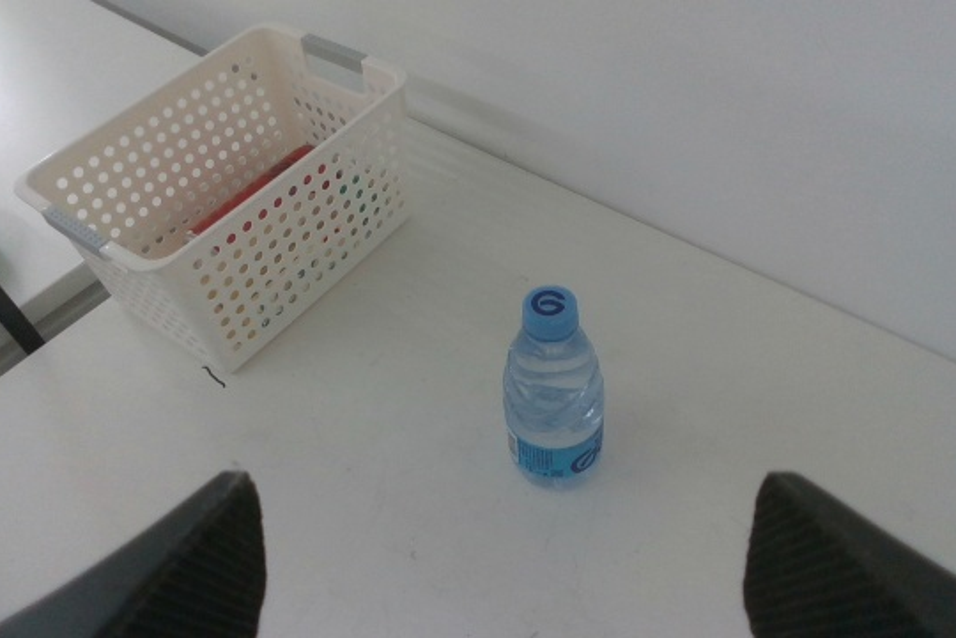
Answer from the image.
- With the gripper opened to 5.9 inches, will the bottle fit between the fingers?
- yes
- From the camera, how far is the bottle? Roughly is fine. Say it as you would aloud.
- nineteen inches
